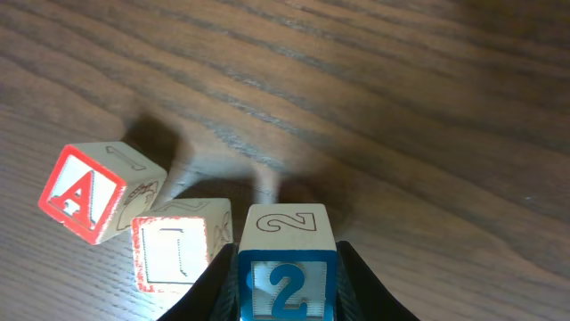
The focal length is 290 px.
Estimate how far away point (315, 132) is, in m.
0.126
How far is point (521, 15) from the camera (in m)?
0.112
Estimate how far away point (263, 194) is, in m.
0.132
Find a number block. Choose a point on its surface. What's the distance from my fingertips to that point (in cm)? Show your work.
Where the fingertips would meet: pixel (281, 265), depth: about 9.5 cm
Number block: pixel (183, 233), depth: about 10.6 cm
Forward = object depth - fingertip depth = 10.6 - 9.5 = 1.1 cm
Right of the fingertips: about -3.6 cm
Down from the fingertips: about -0.8 cm
Total distance = sqrt(forward^2 + right^2 + down^2) = sqrt(1.1^2 + (-3.6)^2 + (-0.8)^2) = 3.8 cm
